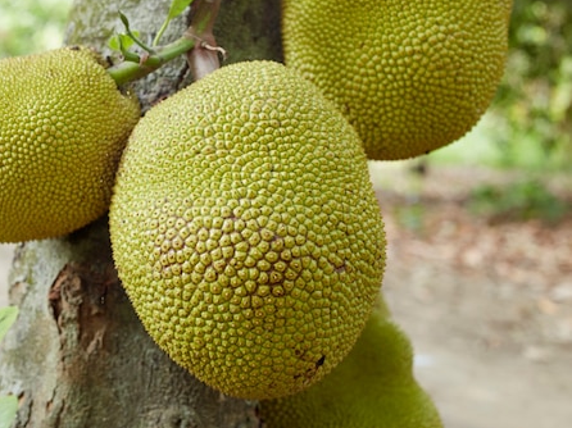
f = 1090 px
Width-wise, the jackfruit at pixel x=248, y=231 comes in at twenty-five centimetres.
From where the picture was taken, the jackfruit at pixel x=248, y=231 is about ninety-eight centimetres away.
